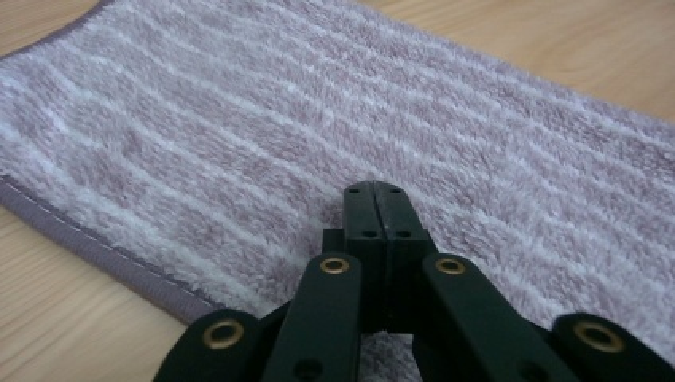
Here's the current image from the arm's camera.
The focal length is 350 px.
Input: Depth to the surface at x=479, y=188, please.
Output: Approx. 5.0 in.
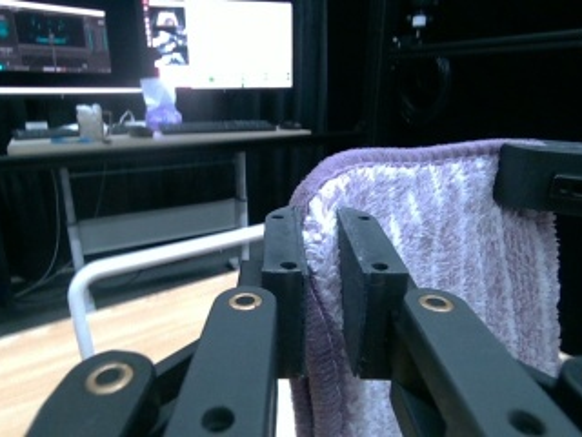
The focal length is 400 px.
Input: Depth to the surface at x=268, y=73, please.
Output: Approx. 69.8 in.
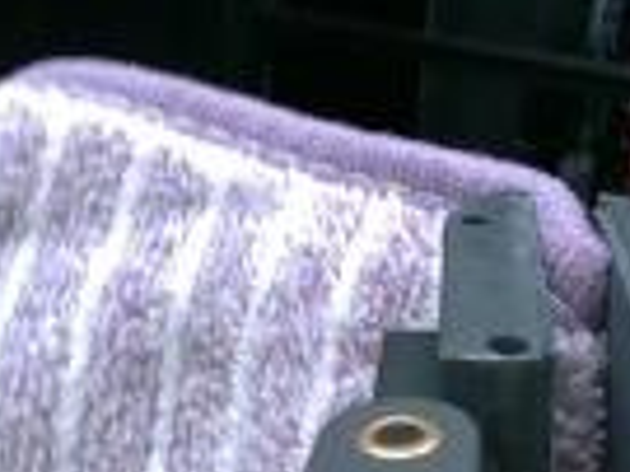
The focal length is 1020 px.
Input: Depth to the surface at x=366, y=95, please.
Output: Approx. 65.2 in.
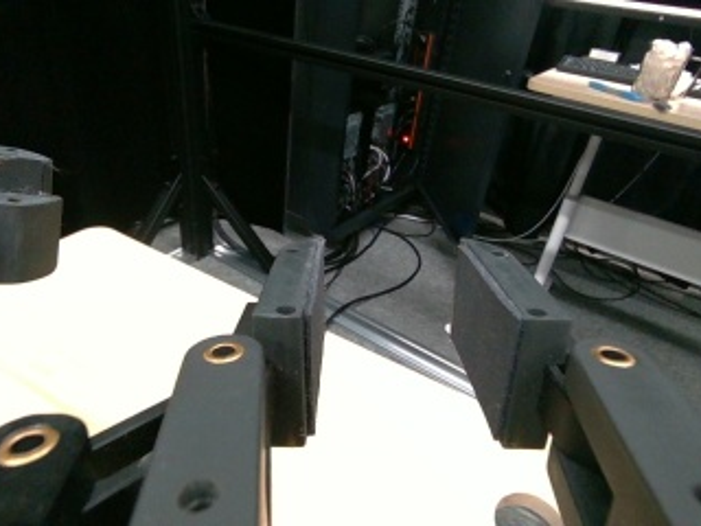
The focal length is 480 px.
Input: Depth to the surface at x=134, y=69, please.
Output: Approx. 50.8 in.
